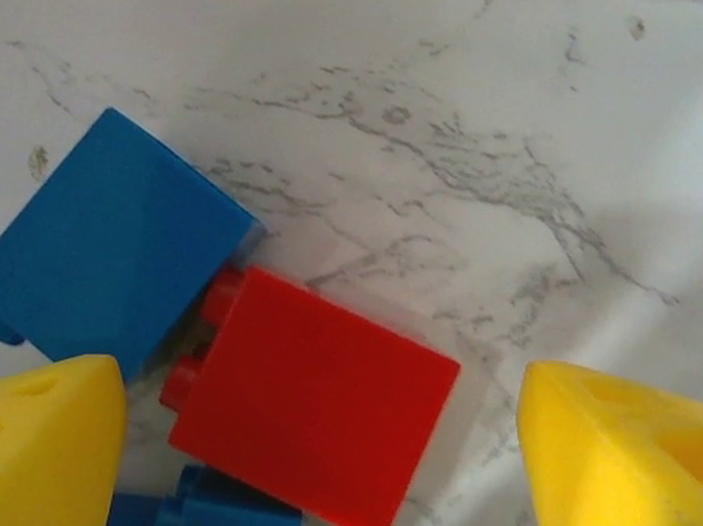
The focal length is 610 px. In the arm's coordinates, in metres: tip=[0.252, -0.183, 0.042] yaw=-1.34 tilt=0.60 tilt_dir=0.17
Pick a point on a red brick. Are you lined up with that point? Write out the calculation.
Red brick: pixel (316, 397)
Going straight down, the gripper lands at: (320, 384)
Error right in the image: about 0.000 m
Error up in the image: about -0.002 m
Image right, in the arm's axes = (cos(yaw), sin(yaw)) = (cos(-1.34), sin(-1.34)) = (0.229, -0.973)
Image up, in the arm's axes = (-sin(yaw), cos(yaw)) = (0.973, 0.229)
Move = error right * image right + error up * image up = 0.000 * (0.229, -0.973) + (-0.002) * (0.973, 0.229) = (-0.002, 0.000) m
Target = tip + move = (0.252, -0.183) + (-0.002, 0.000) = (0.250, -0.183) m
Length of the move = sqrt((-0.002)^2 + 0.000^2) = 0.002 m
Lined up (within 0.02 m)? 0.002 < 0.02, so yes
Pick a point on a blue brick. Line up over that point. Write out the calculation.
Blue brick: pixel (107, 239)
Going straight down, the gripper lands at: (320, 384)
Error right in the image: about -0.036 m
Error up in the image: about 0.023 m
Image right, in the arm's axes = (cos(yaw), sin(yaw)) = (cos(-1.34), sin(-1.34)) = (0.229, -0.973)
Image up, in the arm's axes = (-sin(yaw), cos(yaw)) = (0.973, 0.229)
Move = error right * image right + error up * image up = -0.036 * (0.229, -0.973) + 0.023 * (0.973, 0.229) = (0.014, 0.040) m
Target = tip + move = (0.252, -0.183) + (0.014, 0.040) = (0.266, -0.143) m
Length of the move = sqrt(0.014^2 + 0.040^2) = 0.042 m
Lined up before moving (within 0.02 m)? 0.042 >= 0.02, so no
